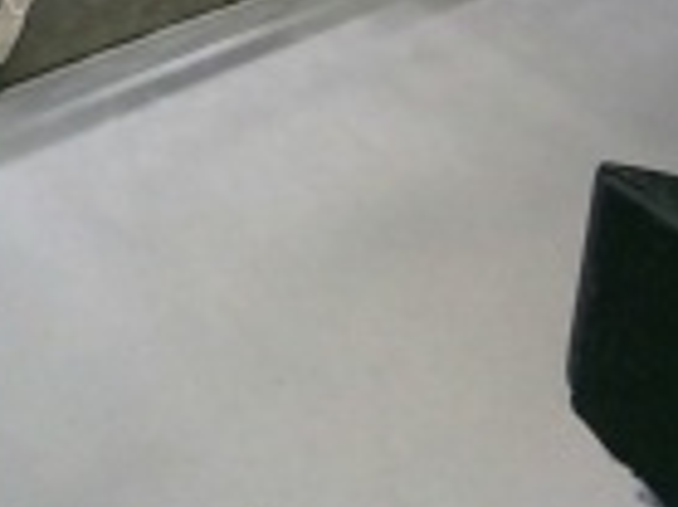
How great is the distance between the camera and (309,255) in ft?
0.891

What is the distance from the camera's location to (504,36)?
379mm

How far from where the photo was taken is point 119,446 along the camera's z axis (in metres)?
0.214

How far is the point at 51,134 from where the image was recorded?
268 mm

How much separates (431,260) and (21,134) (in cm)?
11.1

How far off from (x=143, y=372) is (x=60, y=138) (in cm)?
7.5

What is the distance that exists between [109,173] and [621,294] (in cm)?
18.6

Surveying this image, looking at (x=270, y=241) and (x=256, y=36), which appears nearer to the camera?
(x=270, y=241)

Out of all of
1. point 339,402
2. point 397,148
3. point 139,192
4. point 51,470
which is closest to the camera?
point 51,470

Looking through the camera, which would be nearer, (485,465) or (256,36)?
(485,465)

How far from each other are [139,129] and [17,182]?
42 millimetres

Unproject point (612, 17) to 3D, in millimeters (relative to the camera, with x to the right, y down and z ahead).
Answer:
(98, -88, 414)

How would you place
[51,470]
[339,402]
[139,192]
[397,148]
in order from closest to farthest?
[51,470]
[339,402]
[139,192]
[397,148]

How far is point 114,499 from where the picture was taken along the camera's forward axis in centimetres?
20.6

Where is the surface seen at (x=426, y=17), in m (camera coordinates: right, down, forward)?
(0.029, -0.081, 0.372)

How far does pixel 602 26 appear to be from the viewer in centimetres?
40.5

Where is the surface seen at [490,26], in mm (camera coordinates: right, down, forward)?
(51, -79, 380)

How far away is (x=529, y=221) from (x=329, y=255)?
66 mm

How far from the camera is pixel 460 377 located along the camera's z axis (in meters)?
0.260

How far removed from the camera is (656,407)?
0.099m

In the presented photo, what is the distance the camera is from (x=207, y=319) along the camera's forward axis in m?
0.245

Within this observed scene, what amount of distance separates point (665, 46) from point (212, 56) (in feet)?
0.590

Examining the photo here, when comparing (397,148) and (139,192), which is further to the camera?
(397,148)
